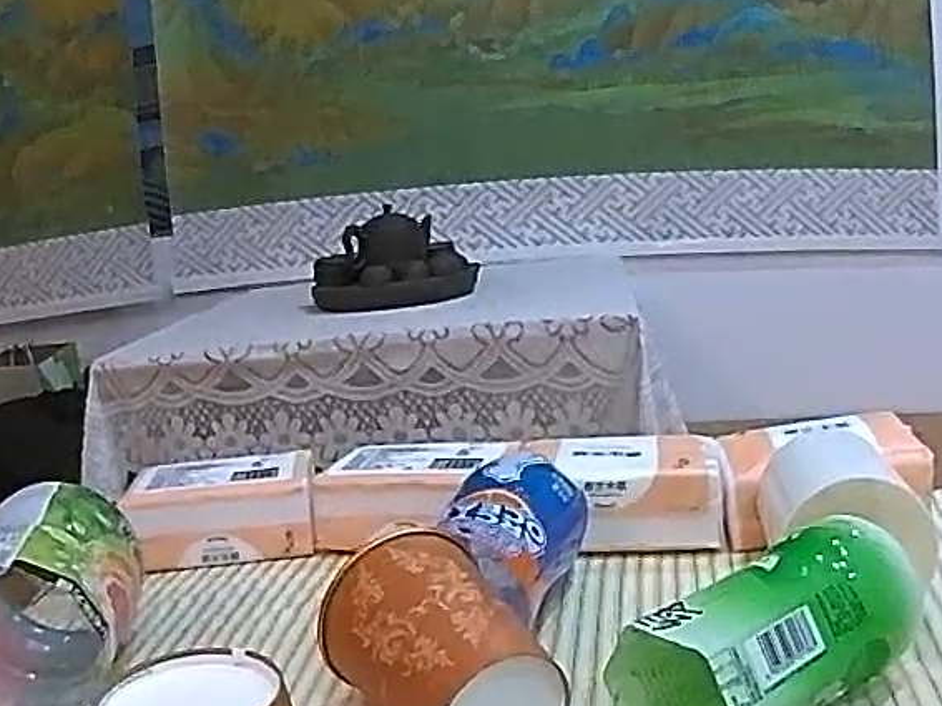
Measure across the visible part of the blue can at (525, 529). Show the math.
Actual size ≈ 6.6 cm
Endpoints: (467, 475), (570, 571)
Size in the image = sqrt((570 - 467)^2 + (571 - 475)^2) = 141 px
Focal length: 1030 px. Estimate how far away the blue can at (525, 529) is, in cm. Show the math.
Distance from the camera = focal length * actual size / size in the image = 1030 * 6.6 / 141 = 48.2 cm
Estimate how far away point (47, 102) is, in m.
1.770
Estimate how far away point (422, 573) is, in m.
0.381
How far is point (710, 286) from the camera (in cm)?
188.9
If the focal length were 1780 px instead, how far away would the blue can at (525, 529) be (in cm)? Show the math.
Distance from the camera = focal length * actual size / size in the image = 1780 * 6.6 / 141 = 83.3 cm
